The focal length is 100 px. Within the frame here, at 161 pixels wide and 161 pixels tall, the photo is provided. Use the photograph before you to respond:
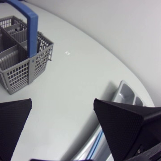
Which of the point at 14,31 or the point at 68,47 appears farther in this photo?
the point at 68,47

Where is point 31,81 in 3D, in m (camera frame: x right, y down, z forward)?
(-0.139, 0.003, 0.266)

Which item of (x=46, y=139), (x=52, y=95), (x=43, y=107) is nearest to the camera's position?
(x=46, y=139)

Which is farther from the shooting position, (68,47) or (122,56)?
(122,56)

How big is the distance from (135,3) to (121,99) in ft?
1.590

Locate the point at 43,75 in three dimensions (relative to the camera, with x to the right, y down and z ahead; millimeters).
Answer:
(-117, -16, 313)

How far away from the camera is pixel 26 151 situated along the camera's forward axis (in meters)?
0.175

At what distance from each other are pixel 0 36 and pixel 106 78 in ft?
1.434

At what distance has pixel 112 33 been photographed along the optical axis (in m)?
0.528

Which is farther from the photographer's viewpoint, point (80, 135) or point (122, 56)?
point (122, 56)

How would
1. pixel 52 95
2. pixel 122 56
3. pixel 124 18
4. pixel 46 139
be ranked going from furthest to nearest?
1. pixel 122 56
2. pixel 124 18
3. pixel 52 95
4. pixel 46 139

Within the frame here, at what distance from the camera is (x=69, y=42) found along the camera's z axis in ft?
1.534

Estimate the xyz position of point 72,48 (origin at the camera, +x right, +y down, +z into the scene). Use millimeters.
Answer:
(-36, -149, 451)

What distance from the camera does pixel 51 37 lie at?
1.436 feet

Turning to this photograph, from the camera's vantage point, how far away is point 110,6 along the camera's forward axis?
435 millimetres

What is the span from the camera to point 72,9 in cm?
54.2

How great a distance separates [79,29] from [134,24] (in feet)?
1.156

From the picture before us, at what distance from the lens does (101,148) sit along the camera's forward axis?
25.8 cm

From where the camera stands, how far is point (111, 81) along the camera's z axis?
44.0 cm

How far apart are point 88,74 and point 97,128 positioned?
213 mm

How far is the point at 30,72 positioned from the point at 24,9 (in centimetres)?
14.9

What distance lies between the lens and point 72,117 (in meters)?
0.279

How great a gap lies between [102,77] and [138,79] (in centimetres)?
34.7
